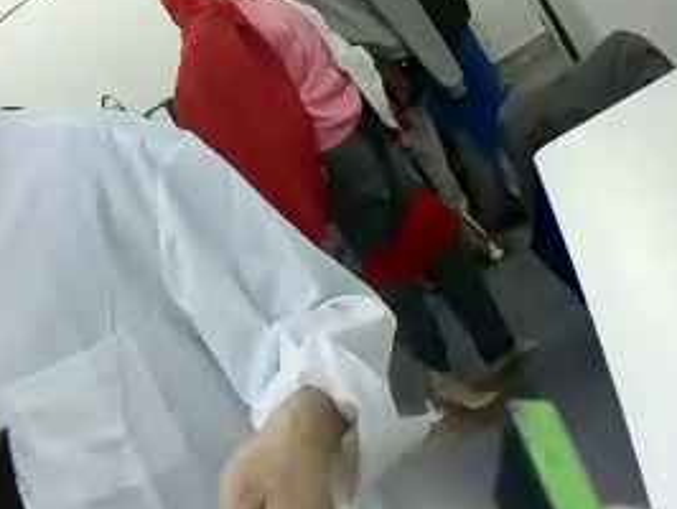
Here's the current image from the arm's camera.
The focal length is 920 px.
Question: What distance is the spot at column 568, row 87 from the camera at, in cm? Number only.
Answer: 230.8

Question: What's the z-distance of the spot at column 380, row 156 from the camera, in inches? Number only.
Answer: 95.6

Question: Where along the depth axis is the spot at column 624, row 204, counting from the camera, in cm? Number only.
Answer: 126.7

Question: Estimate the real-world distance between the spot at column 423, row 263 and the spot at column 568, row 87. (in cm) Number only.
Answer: 62.2

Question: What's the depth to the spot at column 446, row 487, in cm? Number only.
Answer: 244.7

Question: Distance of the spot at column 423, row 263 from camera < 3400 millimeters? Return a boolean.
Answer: True

